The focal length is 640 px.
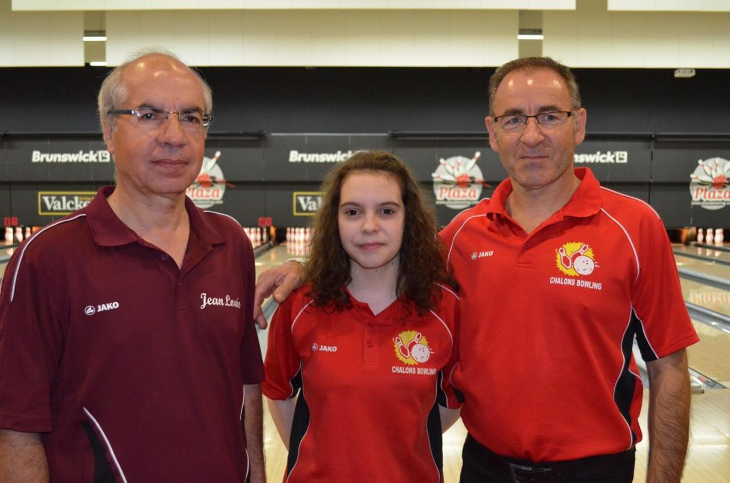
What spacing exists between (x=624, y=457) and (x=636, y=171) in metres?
7.74

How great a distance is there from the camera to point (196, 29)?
7398 millimetres

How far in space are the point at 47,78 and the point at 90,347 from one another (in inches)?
356

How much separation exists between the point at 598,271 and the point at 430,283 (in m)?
0.39

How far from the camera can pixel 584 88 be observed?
29.4ft

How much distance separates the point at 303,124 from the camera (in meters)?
9.04

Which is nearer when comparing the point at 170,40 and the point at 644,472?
the point at 644,472

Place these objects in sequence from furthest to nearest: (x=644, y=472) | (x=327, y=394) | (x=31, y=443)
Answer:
1. (x=644, y=472)
2. (x=327, y=394)
3. (x=31, y=443)

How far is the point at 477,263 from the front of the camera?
1596 mm

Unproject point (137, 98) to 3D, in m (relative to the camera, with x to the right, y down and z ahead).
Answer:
(-0.46, -0.29, 1.29)

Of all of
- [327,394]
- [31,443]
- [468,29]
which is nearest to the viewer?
[31,443]

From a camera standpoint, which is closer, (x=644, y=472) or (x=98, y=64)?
(x=644, y=472)

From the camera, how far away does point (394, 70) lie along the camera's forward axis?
352 inches

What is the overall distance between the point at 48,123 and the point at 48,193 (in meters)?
1.17

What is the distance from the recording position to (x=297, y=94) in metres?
8.99

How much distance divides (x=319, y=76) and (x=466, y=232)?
25.2 ft

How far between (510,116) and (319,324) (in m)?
0.70

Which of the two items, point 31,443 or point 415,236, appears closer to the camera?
point 31,443

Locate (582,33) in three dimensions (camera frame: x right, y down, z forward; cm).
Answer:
(254, -243, 745)

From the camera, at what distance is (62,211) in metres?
8.52

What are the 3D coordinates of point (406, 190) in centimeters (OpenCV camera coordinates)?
(11, -13, 163)

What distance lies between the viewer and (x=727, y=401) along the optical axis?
10.3ft

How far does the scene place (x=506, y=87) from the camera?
160cm
